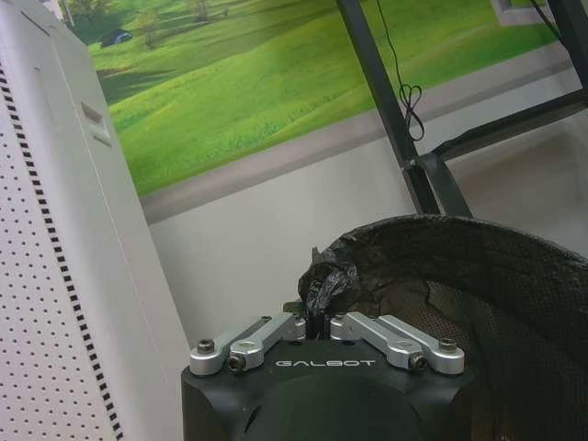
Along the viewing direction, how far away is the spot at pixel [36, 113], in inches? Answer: 20.3 in.
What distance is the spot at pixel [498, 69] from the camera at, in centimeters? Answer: 100.7 cm.
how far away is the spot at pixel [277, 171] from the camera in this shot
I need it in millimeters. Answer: 1010 mm.
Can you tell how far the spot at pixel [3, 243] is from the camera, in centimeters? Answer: 48.3 cm.
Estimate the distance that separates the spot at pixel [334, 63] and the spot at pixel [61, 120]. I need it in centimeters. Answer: 72.5 cm.
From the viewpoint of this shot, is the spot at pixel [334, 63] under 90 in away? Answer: Yes.
